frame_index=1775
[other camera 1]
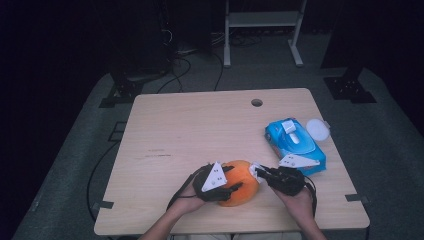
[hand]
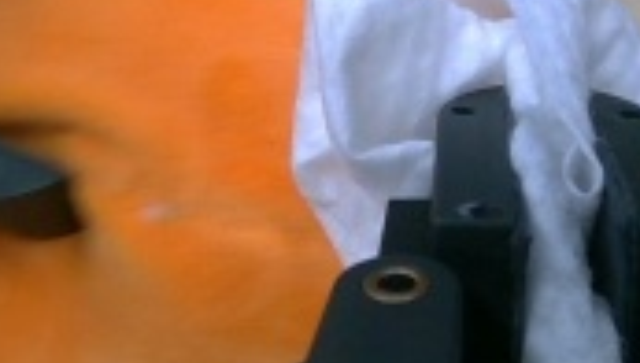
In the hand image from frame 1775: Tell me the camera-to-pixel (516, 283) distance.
Depth: 7.6 cm.

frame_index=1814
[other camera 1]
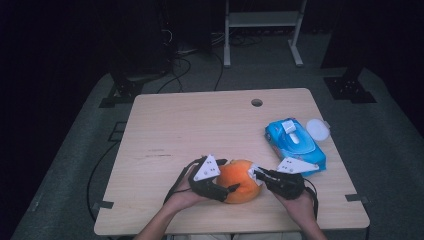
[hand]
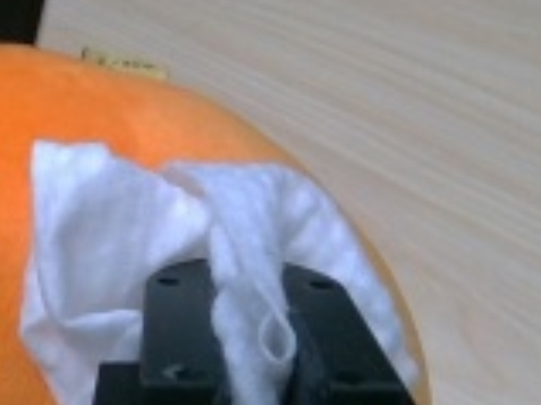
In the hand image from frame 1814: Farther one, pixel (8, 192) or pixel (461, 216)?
Pixel (461, 216) is more distant.

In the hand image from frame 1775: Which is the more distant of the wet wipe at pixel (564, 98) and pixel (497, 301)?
It would be the wet wipe at pixel (564, 98).

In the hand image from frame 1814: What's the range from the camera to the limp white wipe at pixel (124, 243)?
Roughly 9.9 cm from the viewpoint.

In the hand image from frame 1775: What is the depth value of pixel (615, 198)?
8.1 cm, roughly.

